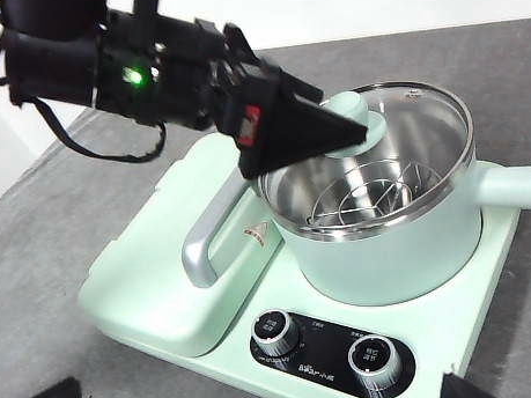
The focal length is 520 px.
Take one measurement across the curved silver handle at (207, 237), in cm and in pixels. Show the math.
Real size ≈ 10.3 cm
Opposite edges: (192, 282), (230, 174)
Size in pixels = √((230 − 192)² + (282 − 174)²) = 114 px
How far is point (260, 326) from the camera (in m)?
0.406
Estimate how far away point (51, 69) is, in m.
0.292
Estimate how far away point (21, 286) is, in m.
0.715
